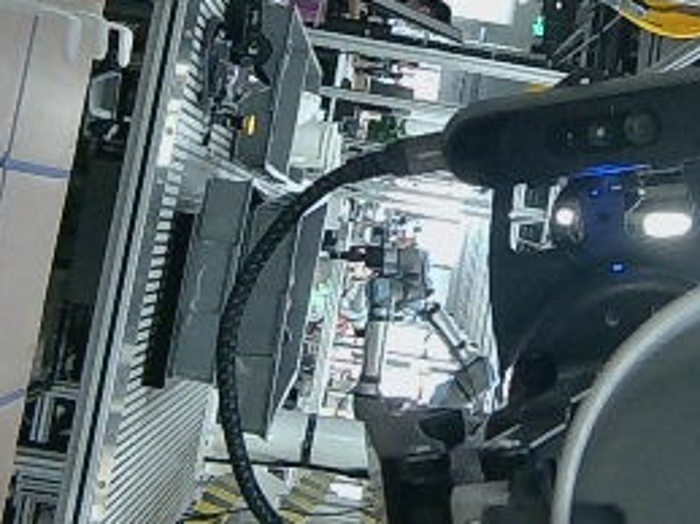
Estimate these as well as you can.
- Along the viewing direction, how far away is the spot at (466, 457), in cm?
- About 28.2 centimetres.
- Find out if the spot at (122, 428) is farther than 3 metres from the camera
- No.
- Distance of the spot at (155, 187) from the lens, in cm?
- About 191.0 centimetres.
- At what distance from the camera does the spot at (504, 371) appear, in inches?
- About 13.9 inches.
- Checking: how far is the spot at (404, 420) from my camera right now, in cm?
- About 31.6 centimetres.
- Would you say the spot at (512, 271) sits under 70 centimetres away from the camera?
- Yes.
